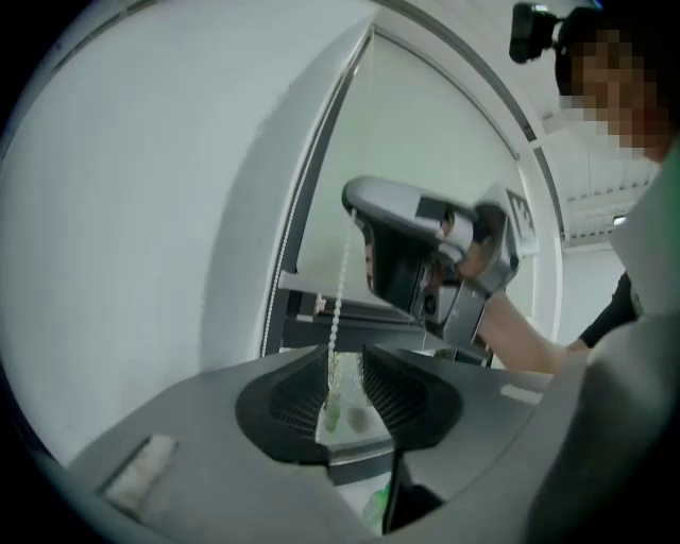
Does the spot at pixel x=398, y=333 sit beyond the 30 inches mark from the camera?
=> Nope
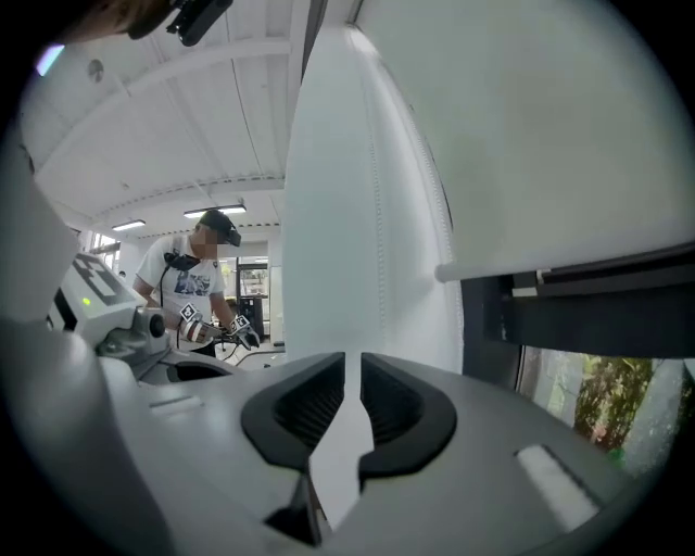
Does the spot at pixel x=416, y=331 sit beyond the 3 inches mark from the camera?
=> Yep
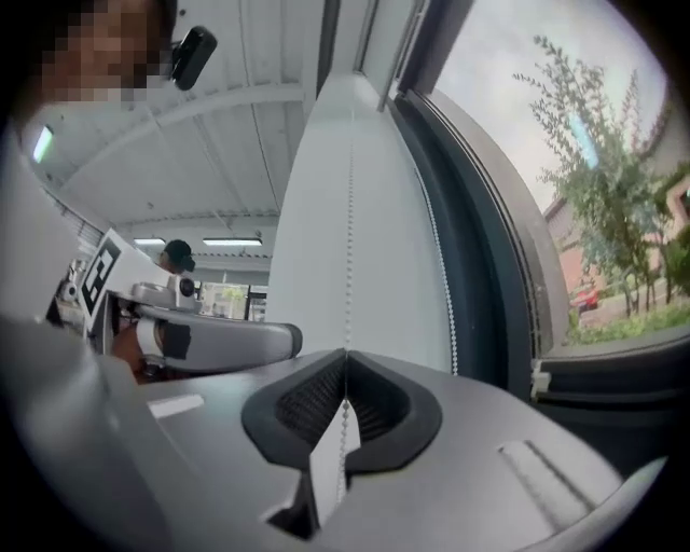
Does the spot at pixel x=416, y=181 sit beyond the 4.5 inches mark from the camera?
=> Yep
